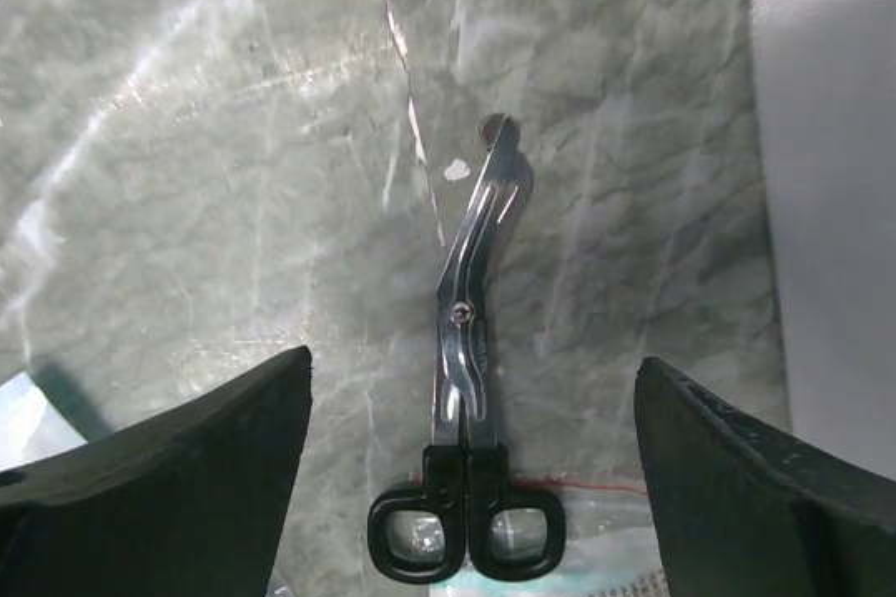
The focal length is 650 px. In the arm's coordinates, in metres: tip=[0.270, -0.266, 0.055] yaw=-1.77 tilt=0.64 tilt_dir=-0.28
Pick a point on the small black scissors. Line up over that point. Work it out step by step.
Small black scissors: at (464, 493)
Spot straight below the gripper: (470, 315)
Gap right in the picture ≈ -0.002 m
Gap up in the picture ≈ -0.056 m
Picture right, in the arm's axes = (cos(yaw), sin(yaw)) = (cos(-1.77), sin(-1.77)) = (-0.198, -0.980)
Picture up, in the arm's axes = (-sin(yaw), cos(yaw)) = (0.980, -0.198)
Move = gap right · picture right + gap up · picture up = -0.002 · (-0.198, -0.980) + (-0.056) · (0.980, -0.198) = (-0.054, 0.013) m
New position = tip + move = (0.270, -0.266) + (-0.054, 0.013) = (0.216, -0.253) m
Length of the move = √((-0.054)² + 0.013²) = 0.056 m
Lined up before moving (within 0.02 m)? 0.056 ≥ 0.02, so no
